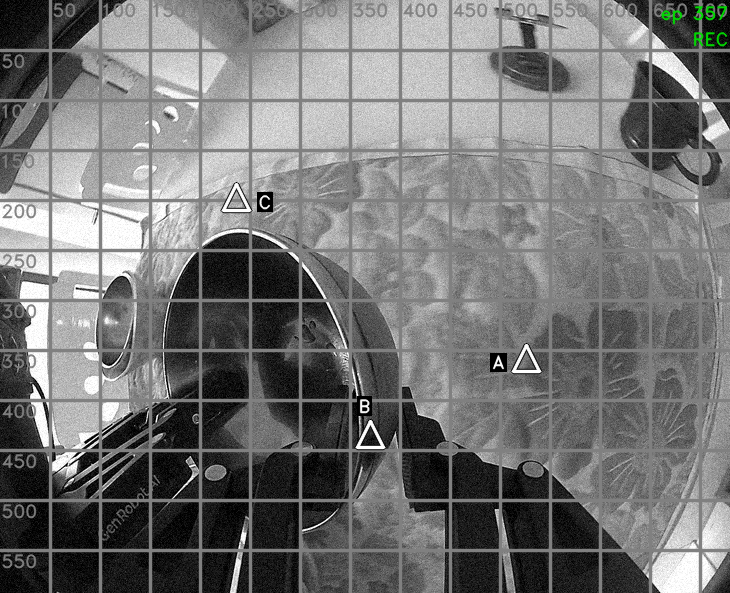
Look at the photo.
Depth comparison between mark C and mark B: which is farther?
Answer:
My answer is mark C.
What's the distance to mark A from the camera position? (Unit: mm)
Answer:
I'd say 160 millimetres.
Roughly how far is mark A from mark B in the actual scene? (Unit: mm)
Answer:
About 128 millimetres apart.
